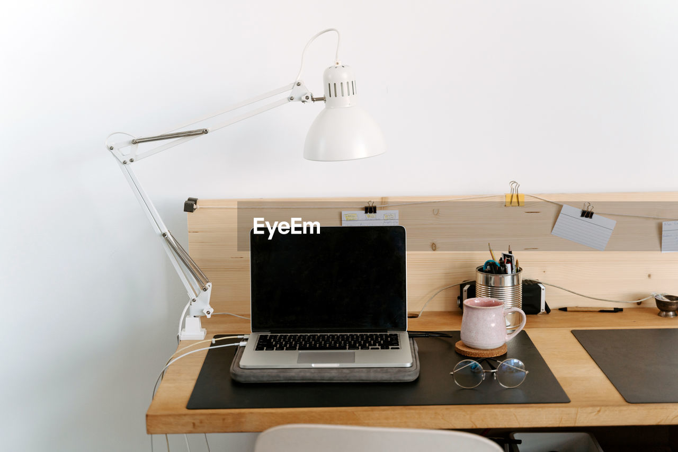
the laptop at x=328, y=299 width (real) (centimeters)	31.9
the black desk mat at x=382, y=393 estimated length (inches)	25.2
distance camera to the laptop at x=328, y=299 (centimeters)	160.4
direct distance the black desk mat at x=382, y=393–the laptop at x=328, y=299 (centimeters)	28.3
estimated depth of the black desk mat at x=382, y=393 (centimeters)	138.1
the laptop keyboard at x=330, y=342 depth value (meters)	1.532
